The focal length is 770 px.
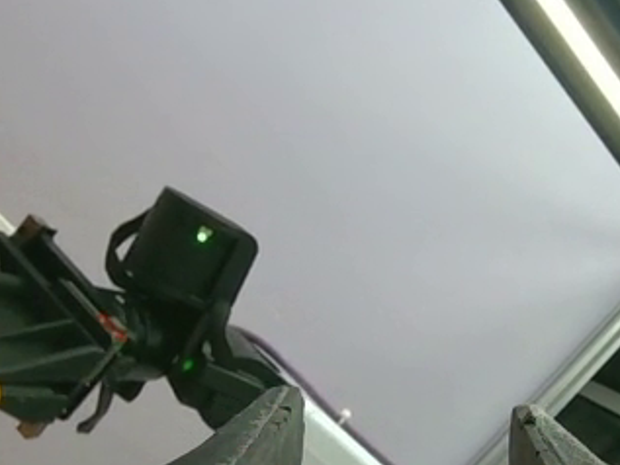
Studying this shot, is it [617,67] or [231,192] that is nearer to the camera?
[231,192]

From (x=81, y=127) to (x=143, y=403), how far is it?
0.298 meters

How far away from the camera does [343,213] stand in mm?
890

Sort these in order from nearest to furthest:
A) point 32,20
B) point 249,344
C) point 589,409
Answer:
point 249,344, point 32,20, point 589,409

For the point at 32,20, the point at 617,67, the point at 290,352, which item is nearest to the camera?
the point at 32,20

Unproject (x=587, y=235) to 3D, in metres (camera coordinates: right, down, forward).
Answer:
(0.360, 0.003, 0.961)

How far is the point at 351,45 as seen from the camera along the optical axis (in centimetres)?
87.6

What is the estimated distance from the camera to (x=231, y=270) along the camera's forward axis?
20.05 inches

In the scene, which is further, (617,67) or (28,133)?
(617,67)

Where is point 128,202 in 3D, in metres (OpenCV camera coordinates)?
(-0.189, -0.030, 0.839)

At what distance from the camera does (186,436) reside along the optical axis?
861mm

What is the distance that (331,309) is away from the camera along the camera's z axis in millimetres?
896

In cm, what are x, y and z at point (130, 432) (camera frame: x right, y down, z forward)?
(-19.6, 22.1, 84.8)

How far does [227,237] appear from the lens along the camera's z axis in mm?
503

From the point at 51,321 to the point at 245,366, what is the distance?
141 mm

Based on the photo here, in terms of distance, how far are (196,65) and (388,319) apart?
0.355 m

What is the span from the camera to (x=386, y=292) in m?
0.908

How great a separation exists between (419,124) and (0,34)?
44.1 centimetres

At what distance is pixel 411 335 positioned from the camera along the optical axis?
919 millimetres

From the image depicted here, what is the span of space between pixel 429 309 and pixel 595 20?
2290 millimetres

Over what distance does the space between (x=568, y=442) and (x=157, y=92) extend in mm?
773

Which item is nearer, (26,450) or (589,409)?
(26,450)

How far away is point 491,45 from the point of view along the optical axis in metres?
0.913
